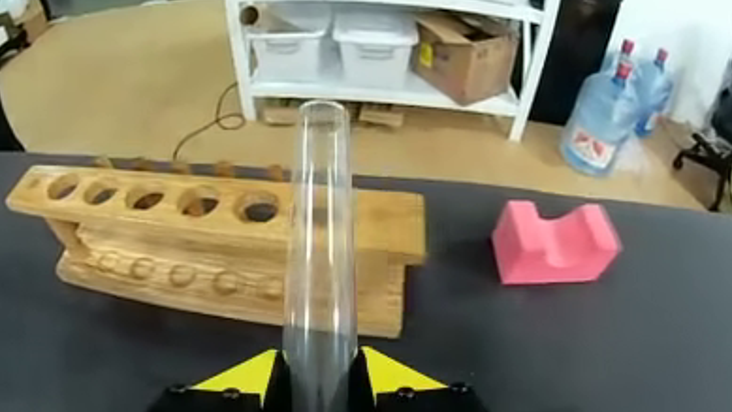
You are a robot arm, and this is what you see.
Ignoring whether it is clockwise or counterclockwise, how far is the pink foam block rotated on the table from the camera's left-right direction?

1 deg.

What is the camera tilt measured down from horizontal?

48 deg.

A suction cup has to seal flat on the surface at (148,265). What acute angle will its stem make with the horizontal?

80 deg.

